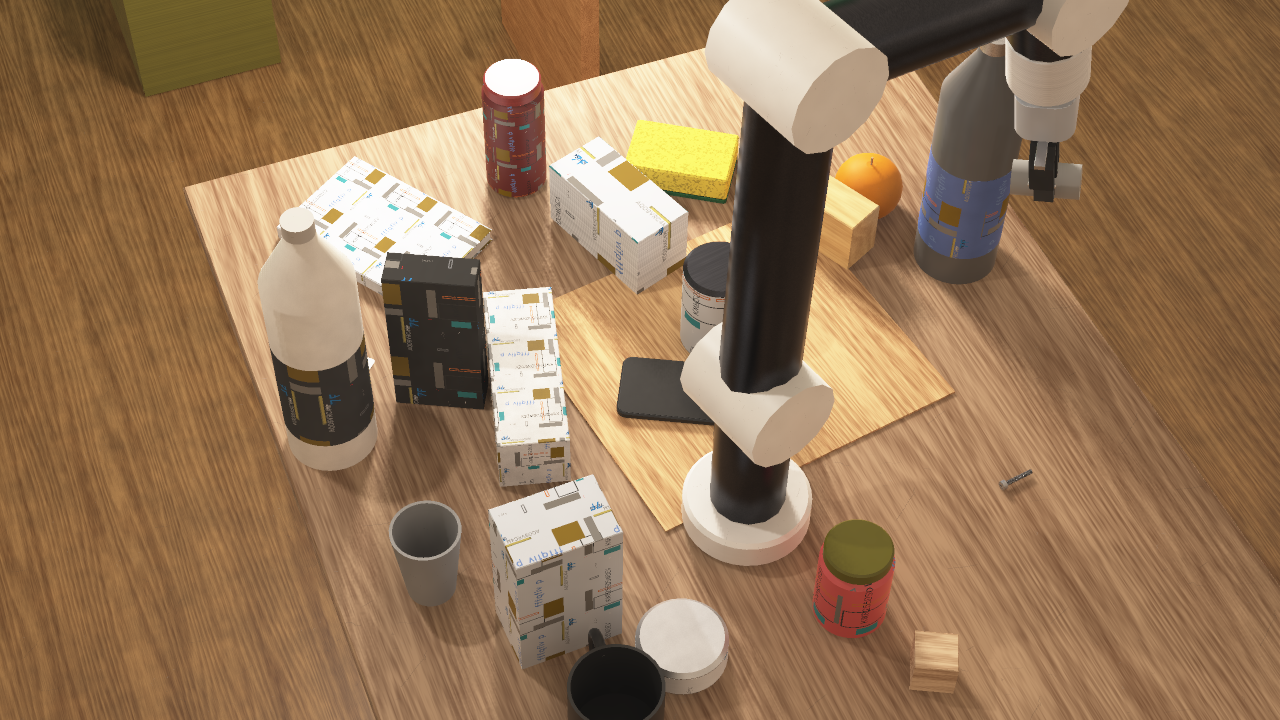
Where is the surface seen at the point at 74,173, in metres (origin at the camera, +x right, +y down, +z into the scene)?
(-0.969, -0.319, 3.538)

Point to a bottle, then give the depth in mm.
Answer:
[968, 170], 2049 mm

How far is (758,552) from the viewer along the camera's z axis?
1.927 m

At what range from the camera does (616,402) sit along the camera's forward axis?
2.070 metres

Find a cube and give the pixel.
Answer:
[934, 661]

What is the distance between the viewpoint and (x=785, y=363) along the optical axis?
175.9 cm

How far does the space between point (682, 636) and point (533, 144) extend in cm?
60.0

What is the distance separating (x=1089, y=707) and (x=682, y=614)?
1.232ft

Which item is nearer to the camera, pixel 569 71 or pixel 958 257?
pixel 958 257

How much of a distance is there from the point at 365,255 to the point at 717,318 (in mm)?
393

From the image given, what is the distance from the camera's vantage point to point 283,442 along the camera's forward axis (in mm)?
2036

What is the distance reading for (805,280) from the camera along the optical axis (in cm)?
168.9

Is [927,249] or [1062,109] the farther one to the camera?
[927,249]

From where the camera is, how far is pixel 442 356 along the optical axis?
200.5 cm

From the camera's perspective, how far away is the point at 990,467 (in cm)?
202.8

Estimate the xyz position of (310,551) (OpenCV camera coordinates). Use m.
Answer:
(-0.487, 0.283, 3.055)

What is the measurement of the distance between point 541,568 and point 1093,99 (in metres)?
2.216

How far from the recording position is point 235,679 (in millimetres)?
2916

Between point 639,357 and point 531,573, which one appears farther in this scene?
point 639,357
